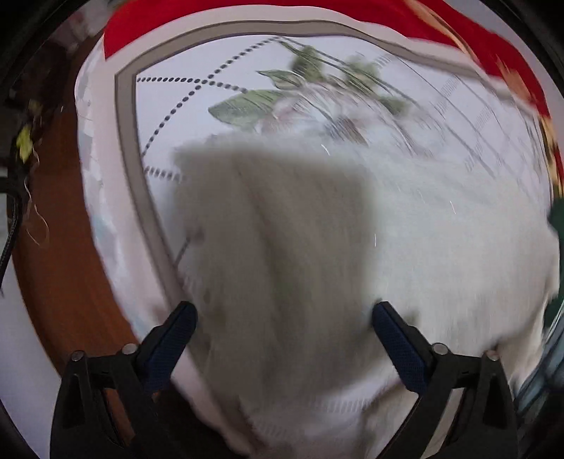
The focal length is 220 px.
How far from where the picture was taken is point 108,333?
62.3 centimetres

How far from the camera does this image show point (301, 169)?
0.102 m

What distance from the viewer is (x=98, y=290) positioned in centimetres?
60.6

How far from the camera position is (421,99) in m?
0.097

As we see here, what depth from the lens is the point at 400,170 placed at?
0.328 ft

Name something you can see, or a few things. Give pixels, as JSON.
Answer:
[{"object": "quilted white bedcover", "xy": [197, 117]}, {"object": "fluffy white garment", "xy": [423, 247]}, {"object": "red blanket", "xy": [176, 16]}]
